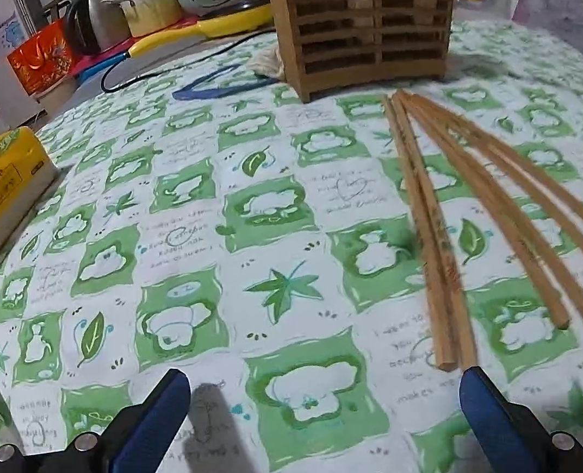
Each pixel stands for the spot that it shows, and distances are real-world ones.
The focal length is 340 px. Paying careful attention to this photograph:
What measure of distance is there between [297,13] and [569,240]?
0.760 feet

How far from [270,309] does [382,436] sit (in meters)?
0.067

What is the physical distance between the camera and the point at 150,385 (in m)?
0.119

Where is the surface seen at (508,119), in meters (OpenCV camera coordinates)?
(0.166, -0.099, 0.212)

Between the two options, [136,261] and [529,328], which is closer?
[529,328]

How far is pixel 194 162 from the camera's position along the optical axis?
21.9 cm

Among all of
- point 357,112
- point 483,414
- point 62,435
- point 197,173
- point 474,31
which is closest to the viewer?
point 483,414

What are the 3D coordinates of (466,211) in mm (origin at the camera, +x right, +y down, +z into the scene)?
(89, -15, 156)

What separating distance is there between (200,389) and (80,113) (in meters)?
0.467

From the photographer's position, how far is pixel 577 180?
0.161m

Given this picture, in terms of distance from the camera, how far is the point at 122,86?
16.79 inches

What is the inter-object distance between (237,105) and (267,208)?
0.458 feet

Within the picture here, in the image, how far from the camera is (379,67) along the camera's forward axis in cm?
25.2

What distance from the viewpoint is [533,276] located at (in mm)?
123

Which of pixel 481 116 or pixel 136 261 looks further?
pixel 481 116

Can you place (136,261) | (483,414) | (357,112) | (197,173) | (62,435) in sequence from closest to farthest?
(483,414) < (62,435) < (136,261) < (197,173) < (357,112)

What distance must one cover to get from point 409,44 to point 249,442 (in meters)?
0.299

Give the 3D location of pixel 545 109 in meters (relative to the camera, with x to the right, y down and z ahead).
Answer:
(0.221, -0.124, 0.222)

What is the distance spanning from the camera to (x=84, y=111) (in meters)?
0.398

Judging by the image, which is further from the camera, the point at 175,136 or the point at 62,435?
the point at 175,136

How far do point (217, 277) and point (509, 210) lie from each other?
152 mm

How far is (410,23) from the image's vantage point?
0.747ft

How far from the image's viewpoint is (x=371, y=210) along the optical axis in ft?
0.541
